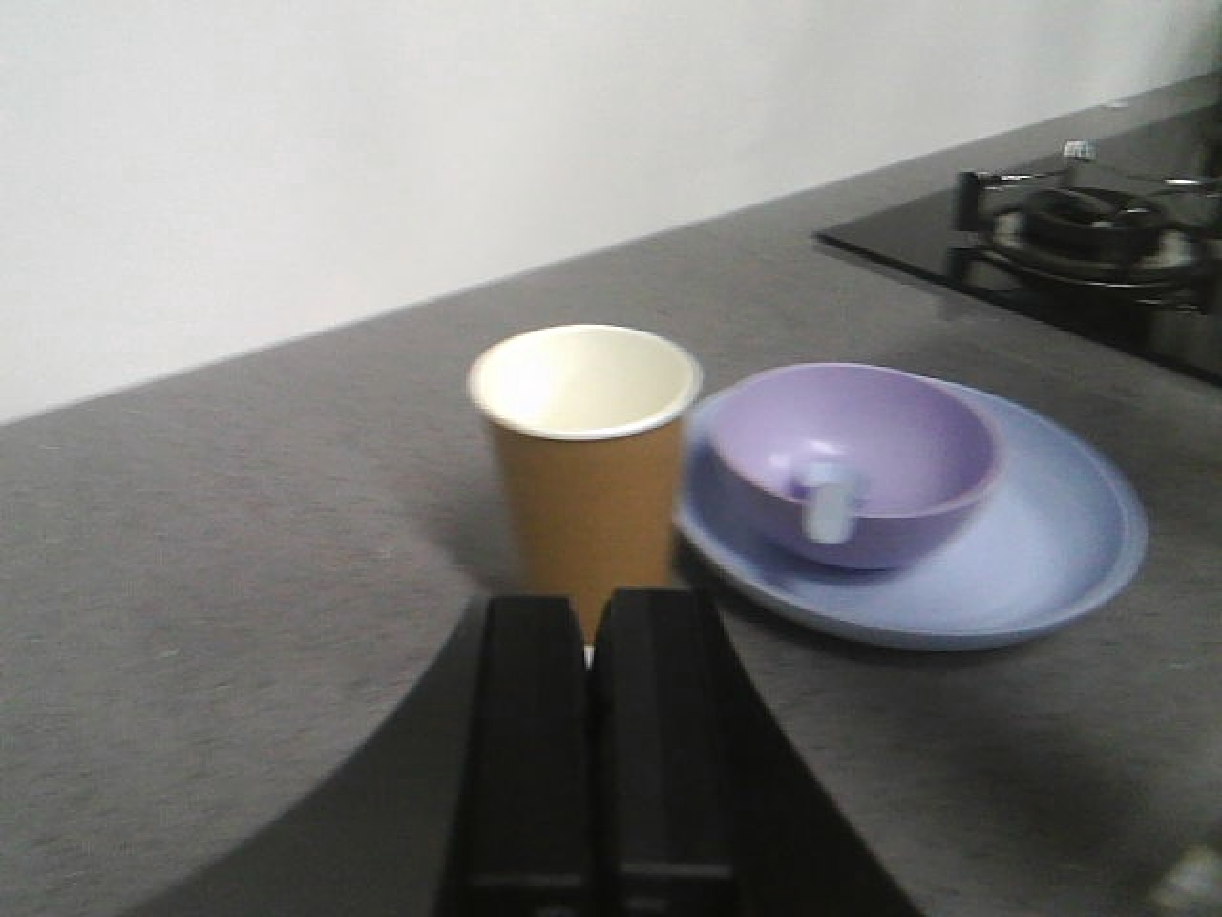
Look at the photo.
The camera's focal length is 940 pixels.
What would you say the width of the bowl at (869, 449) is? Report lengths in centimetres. 12.8 centimetres
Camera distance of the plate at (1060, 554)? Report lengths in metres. 0.450 metres
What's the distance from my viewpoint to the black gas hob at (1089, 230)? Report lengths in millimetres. 690 millimetres
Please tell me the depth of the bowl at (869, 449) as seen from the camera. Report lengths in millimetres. 513 millimetres
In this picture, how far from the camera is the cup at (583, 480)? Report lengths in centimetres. 34.9 centimetres
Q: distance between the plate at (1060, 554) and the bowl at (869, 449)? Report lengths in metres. 0.106 metres
